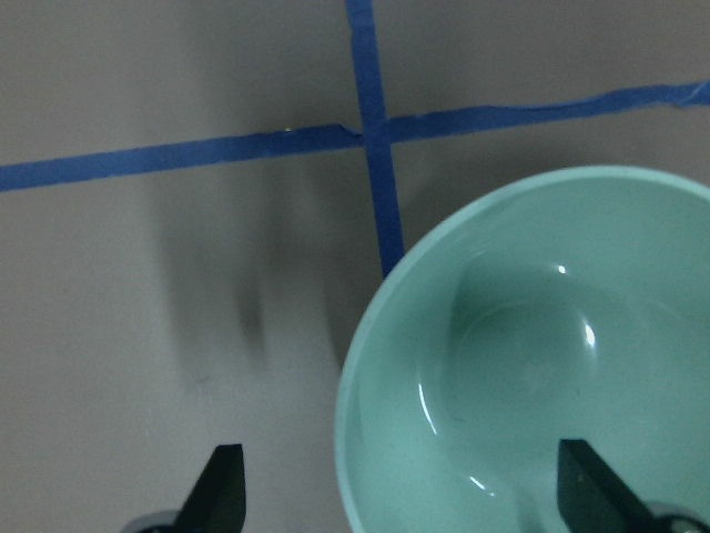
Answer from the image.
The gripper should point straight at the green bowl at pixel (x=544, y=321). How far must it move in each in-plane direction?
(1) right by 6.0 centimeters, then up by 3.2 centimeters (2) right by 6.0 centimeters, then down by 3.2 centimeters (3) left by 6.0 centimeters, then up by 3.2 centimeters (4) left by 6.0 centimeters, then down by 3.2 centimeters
1
